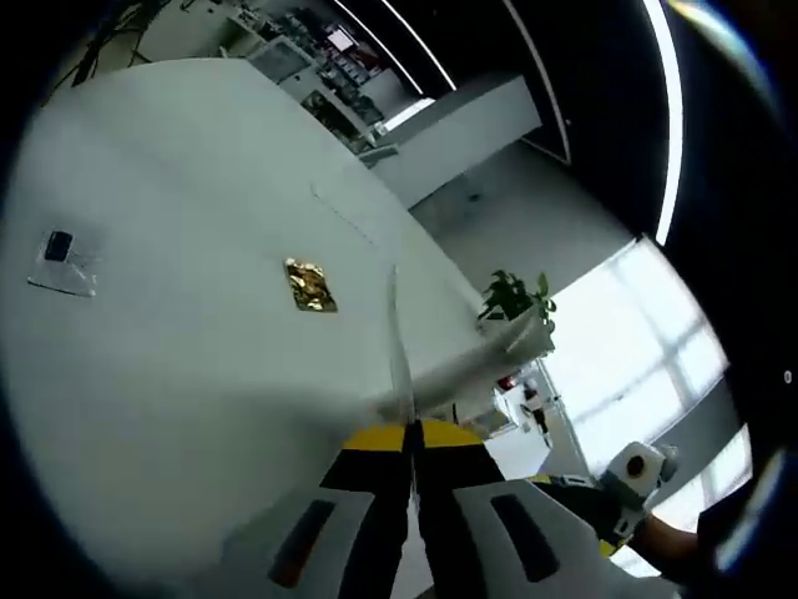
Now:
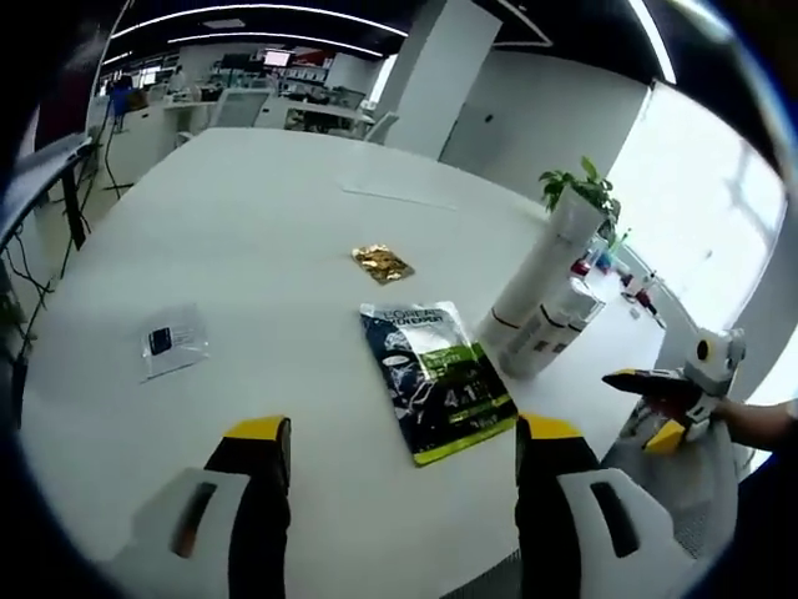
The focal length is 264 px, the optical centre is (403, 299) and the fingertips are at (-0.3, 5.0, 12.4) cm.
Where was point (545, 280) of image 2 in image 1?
[467, 382]
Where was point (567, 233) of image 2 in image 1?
[512, 349]
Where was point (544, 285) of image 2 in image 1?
[463, 386]
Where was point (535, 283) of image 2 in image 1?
[455, 382]
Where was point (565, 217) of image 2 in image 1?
[515, 335]
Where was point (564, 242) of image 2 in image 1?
[503, 355]
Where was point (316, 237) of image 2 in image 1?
[260, 225]
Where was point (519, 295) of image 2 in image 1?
[437, 386]
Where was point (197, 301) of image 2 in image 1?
[113, 225]
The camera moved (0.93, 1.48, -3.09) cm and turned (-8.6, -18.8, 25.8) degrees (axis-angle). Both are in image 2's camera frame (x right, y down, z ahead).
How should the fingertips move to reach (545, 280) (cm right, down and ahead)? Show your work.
Match in image 1: (467, 382)
Lens distortion: too large to triangulate
Depth by eye: about 23.4 cm
Right of the camera: about 14.0 cm
Down from the camera: about -1.9 cm
Offset = (right, down, depth) - fingertips = (14.0, -1.9, 23.4) - (-0.3, 5.0, 12.4) = (14.3, -6.9, 11.0) cm
Between the fingers? no
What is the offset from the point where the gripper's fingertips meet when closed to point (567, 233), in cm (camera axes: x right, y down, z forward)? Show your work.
Match in image 1: (512, 349)
Lens distortion: too large to triangulate
Depth by eye: about 20.4 cm
Right of the camera: about 15.1 cm
Down from the camera: about -6.0 cm
Offset = (right, down, depth) - fingertips = (15.1, -6.0, 20.4) - (-0.3, 5.0, 12.4) = (15.4, -11.0, 8.0) cm
Between the fingers? no
